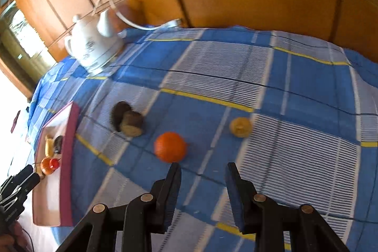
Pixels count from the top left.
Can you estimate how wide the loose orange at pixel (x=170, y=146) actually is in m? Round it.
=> Approximately 0.04m.
